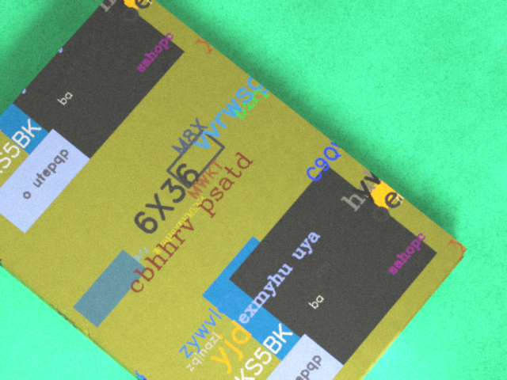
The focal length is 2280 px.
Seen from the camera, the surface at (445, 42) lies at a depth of one thousand one hundred ninety-six millimetres.
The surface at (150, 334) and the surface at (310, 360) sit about eighty-one millimetres from each other.
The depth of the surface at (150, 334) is one thousand one hundred thirty-nine millimetres.
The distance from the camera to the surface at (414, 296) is one thousand one hundred forty-three millimetres.
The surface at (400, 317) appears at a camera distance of one thousand one hundred forty-one millimetres.
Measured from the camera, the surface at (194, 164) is one thousand one hundred sixty-one millimetres away.
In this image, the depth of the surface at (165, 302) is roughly one thousand one hundred forty-three millimetres.
